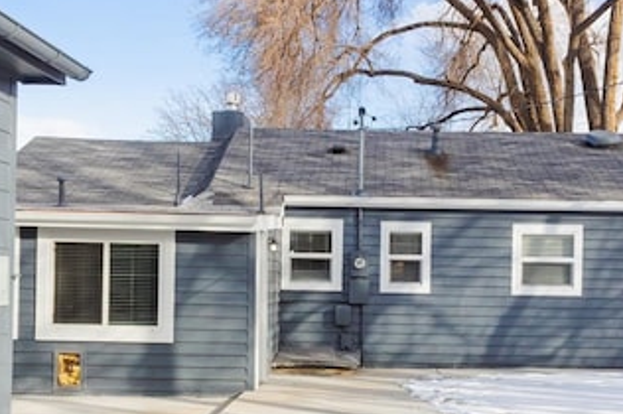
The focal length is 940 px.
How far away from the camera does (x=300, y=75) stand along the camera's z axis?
2428cm

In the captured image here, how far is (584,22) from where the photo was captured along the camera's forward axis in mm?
25393

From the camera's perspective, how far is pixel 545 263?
14.2 metres

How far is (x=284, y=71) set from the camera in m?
24.0

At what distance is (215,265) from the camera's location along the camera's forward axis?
37.1 ft

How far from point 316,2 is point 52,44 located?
1906cm

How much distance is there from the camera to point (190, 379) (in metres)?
11.2

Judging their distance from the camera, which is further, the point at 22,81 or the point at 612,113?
the point at 612,113

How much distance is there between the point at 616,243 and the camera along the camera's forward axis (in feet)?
46.5

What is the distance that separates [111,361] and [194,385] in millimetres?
1019

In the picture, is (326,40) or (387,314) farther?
(326,40)

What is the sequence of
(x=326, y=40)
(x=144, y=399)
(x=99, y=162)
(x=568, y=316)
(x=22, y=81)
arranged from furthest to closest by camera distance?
1. (x=326, y=40)
2. (x=99, y=162)
3. (x=568, y=316)
4. (x=144, y=399)
5. (x=22, y=81)

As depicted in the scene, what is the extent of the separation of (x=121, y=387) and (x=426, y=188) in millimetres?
5884

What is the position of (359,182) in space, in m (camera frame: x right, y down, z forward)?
(0.76, -0.38, 14.73)

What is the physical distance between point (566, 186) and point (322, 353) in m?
4.69

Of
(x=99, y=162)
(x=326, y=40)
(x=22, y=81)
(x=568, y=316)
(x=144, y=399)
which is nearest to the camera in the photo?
(x=22, y=81)

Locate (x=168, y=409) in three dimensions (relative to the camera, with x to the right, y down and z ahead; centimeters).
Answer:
(-153, 216, 1006)

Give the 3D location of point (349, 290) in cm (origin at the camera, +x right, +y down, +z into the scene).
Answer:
(58, 126, 1406)

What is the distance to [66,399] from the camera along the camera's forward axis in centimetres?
1088

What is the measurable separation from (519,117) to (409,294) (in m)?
14.7

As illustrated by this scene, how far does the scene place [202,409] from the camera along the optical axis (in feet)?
33.1

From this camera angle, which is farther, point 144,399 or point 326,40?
point 326,40

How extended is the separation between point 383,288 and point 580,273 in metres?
3.02
